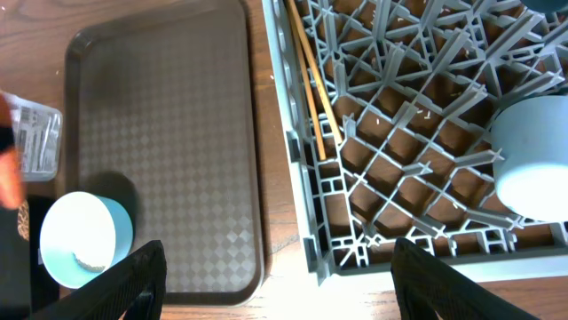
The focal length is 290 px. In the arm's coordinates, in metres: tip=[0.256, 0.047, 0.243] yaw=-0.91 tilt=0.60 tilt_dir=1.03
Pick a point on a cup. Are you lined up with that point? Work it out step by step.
Cup: pixel (85, 236)
Where the gripper would land if lowered vertically: (333, 215)
Offset right in the picture ≈ -0.344 m
Offset up in the picture ≈ -0.034 m
Picture right, in the arm's axes = (cos(yaw), sin(yaw)) = (cos(-0.91), sin(-0.91)) = (0.614, -0.790)
Picture up, in the arm's axes = (-sin(yaw), cos(yaw)) = (0.790, 0.614)
Move = offset right × picture right + offset up × picture up = -0.344 × (0.614, -0.790) + (-0.034) × (0.790, 0.614) = (-0.238, 0.251) m
New position = tip + move = (0.256, 0.047) + (-0.238, 0.251) = (0.018, 0.298) m
Distance to move = √((-0.238)² + 0.251²) = 0.346 m
Lined up (within 0.02 m)? 0.346 ≥ 0.02, so no
